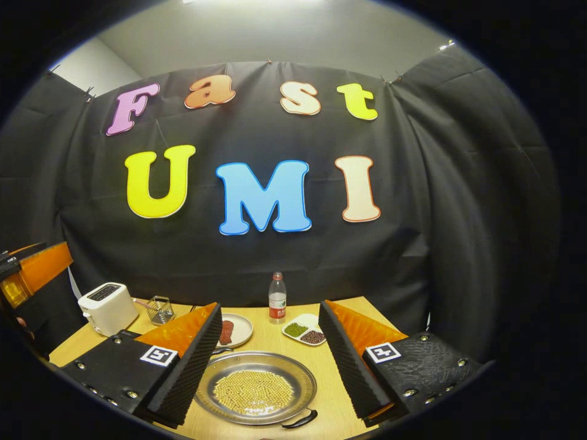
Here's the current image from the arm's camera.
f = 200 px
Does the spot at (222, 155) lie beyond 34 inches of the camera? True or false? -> false
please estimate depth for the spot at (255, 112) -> roughly 26.6 inches
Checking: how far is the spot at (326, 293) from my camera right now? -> roughly 29.8 inches
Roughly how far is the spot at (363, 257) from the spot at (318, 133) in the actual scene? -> roughly 23.5 inches
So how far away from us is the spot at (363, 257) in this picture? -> roughly 30.0 inches
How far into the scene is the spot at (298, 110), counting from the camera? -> roughly 27.7 inches
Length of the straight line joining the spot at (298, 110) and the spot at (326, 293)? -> roughly 34.2 inches
